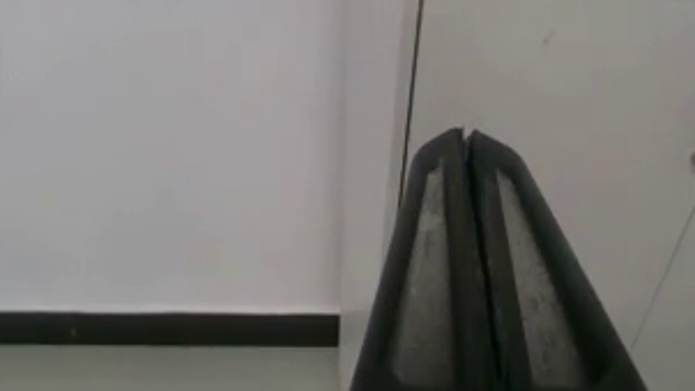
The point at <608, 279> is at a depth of 52.1 cm.
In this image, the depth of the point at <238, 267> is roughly 85.1 cm.
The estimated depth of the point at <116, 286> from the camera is 86.7 cm.
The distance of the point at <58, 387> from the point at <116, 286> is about 13.6 cm.
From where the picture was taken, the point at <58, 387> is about 88.1 cm away.
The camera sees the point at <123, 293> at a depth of 87.6 cm.
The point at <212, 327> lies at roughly 90.2 cm from the camera.
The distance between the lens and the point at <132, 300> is 88.5 cm.
